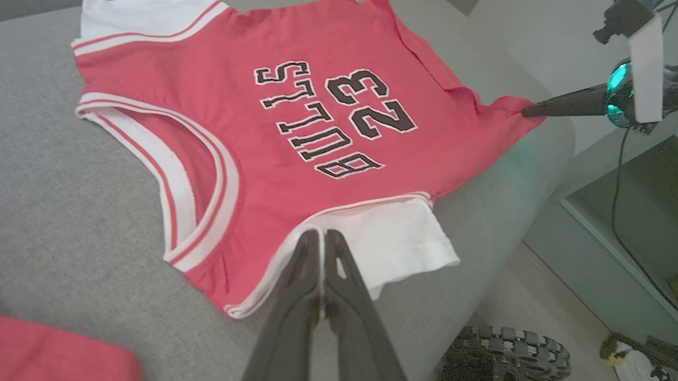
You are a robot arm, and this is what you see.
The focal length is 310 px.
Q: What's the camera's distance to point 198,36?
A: about 0.309 m
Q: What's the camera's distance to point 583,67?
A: about 0.832 m
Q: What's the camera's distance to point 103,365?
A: about 0.144 m
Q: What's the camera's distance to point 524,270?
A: about 0.837 m
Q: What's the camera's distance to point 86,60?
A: about 0.245 m
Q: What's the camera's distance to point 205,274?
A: about 0.194 m
